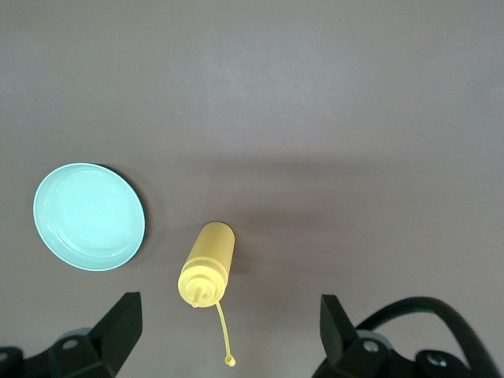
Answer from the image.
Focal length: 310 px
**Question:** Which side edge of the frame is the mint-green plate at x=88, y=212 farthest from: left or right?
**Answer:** right

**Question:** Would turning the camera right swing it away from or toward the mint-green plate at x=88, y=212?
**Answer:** away from

